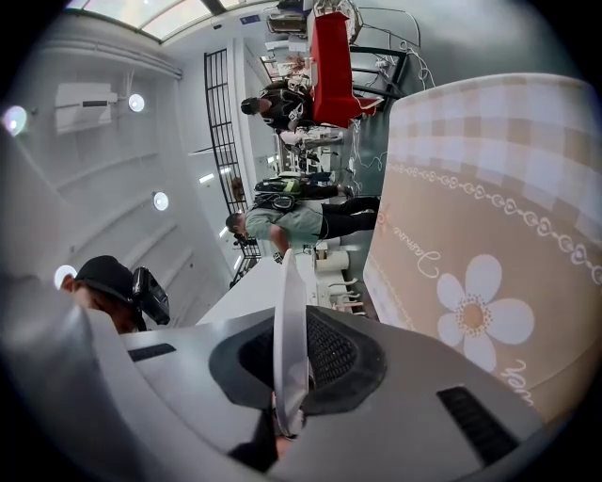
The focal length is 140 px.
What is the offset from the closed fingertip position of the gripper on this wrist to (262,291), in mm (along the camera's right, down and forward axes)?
(-821, 1075, 2696)

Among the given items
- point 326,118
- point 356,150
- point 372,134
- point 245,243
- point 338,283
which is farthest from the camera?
point 245,243

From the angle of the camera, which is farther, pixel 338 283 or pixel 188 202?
pixel 188 202

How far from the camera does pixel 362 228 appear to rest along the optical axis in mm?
1286

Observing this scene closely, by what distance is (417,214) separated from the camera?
0.257m

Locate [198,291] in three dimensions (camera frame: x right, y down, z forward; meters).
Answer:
(-4.896, 2.559, 5.624)

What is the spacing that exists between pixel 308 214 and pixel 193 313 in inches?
286.88

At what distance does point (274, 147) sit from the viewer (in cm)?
591.5

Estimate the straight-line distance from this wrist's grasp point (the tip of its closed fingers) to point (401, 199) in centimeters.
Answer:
35.2

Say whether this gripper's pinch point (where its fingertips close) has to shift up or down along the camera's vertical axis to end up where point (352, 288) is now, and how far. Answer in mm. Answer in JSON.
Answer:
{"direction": "down", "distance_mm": 948}

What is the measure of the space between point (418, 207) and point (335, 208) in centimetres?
116.2

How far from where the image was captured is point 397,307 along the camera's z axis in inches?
12.87

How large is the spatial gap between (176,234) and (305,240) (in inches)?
249.16

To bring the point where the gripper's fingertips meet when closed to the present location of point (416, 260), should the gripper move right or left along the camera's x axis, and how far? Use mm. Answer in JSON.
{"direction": "right", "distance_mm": 260}

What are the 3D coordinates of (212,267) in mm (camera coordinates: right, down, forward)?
(-4600, 1558, 6451)

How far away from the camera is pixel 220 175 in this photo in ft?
13.909

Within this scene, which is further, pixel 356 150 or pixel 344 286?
pixel 344 286

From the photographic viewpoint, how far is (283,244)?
1.165 m

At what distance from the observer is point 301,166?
13.785 feet

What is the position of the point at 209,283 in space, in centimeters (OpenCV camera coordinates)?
(-480.2, 240.1, 637.7)

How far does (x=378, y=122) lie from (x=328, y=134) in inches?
115.41

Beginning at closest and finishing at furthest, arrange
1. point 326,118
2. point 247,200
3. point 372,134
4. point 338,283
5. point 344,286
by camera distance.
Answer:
point 326,118 < point 372,134 < point 338,283 < point 344,286 < point 247,200

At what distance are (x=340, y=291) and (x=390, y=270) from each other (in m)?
2.503

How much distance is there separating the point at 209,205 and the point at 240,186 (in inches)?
89.50

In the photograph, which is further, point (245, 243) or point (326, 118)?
point (245, 243)

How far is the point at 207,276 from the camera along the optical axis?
6.315m

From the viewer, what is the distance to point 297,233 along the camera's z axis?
121.0cm
